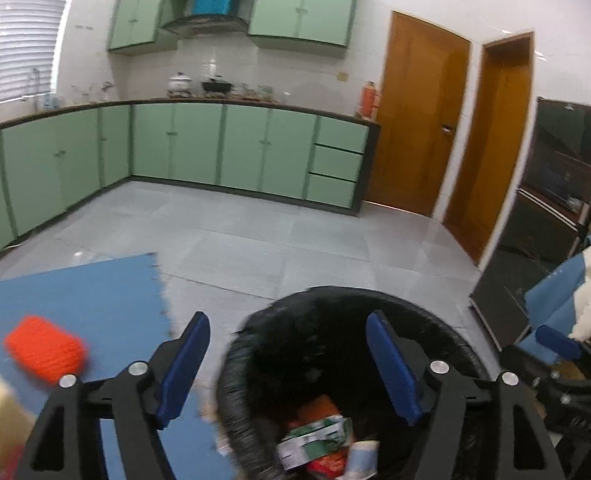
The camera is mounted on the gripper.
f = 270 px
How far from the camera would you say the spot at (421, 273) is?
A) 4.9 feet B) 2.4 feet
A
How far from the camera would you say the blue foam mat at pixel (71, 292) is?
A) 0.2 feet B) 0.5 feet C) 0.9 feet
C
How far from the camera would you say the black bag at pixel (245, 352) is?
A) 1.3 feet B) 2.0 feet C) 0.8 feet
C
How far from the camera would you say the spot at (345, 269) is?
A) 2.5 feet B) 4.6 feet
B
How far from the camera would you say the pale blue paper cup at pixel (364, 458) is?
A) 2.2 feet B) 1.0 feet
B
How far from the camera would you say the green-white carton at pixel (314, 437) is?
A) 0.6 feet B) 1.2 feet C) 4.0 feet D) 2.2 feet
B
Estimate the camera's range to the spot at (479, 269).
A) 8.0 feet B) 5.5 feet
B
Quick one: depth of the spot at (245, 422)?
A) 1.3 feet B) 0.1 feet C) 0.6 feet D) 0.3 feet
C
